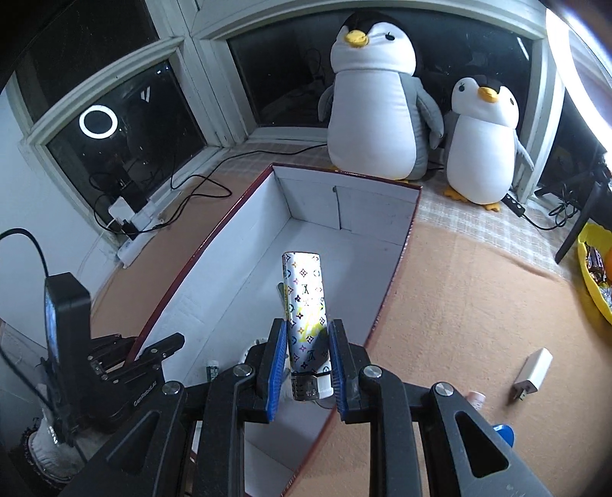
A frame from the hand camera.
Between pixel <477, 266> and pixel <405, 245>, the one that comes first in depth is pixel <405, 245>.
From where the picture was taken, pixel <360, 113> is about 0.289 metres away.
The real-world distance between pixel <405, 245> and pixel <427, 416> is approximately 0.144 metres.
